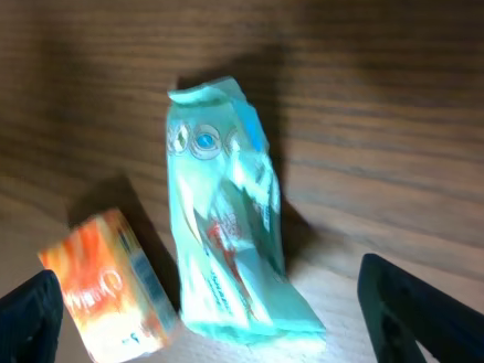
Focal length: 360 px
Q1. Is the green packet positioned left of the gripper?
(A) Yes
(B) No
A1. (B)

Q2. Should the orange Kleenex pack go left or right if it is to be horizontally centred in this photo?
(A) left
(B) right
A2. (B)

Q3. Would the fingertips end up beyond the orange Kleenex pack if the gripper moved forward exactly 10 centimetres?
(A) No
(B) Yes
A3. (B)

